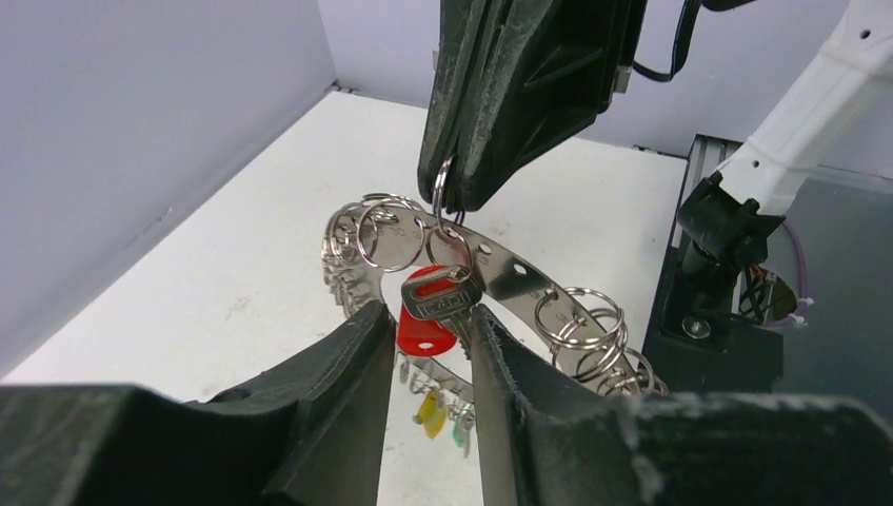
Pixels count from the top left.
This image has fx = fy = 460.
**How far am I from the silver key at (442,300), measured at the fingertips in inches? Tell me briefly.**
Close to 0.5 inches.

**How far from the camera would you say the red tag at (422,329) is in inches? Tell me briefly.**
Estimated at 5.6 inches.

